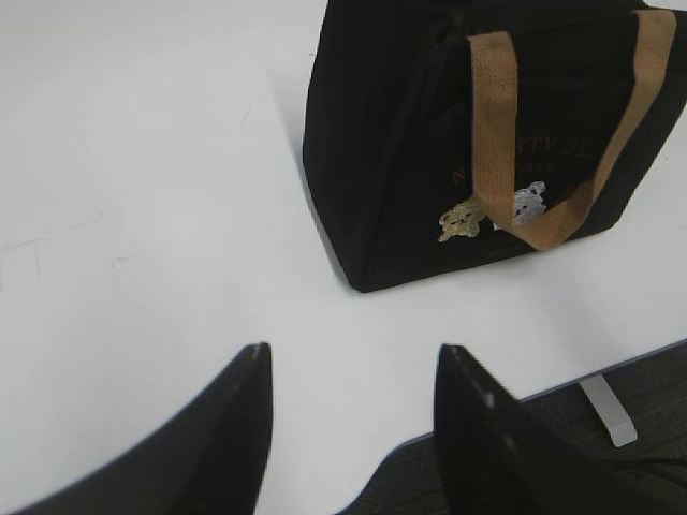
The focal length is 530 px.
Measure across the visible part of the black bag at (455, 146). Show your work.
Real size ≈ 26.8 cm
Endpoints: (303, 146), (662, 146)
Size in the image = 662 - 303 = 359 px
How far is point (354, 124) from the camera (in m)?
0.34
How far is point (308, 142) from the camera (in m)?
0.43
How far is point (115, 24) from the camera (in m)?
0.60
